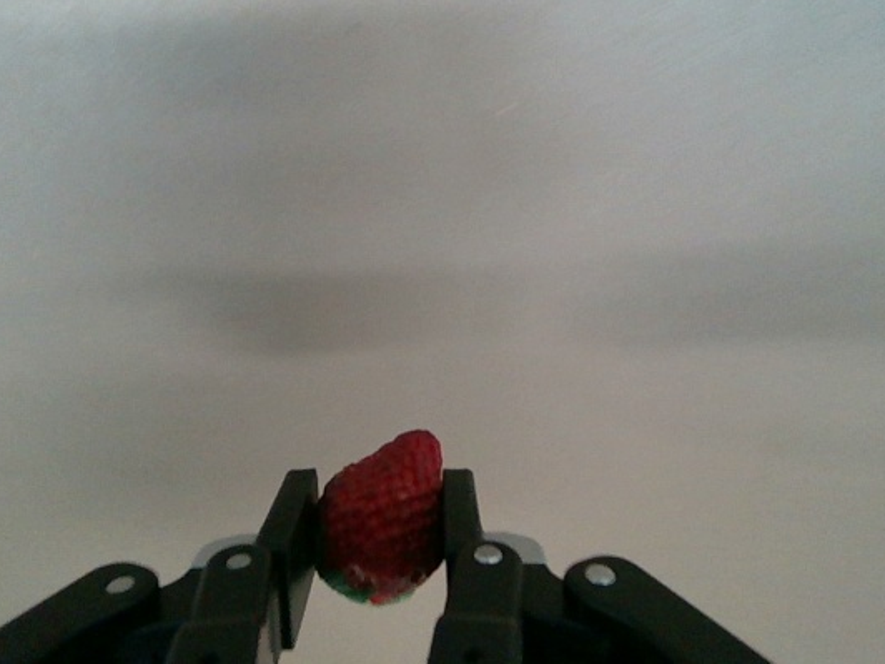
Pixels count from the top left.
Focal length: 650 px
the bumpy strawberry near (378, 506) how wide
0.026 metres
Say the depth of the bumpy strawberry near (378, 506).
0.134 metres
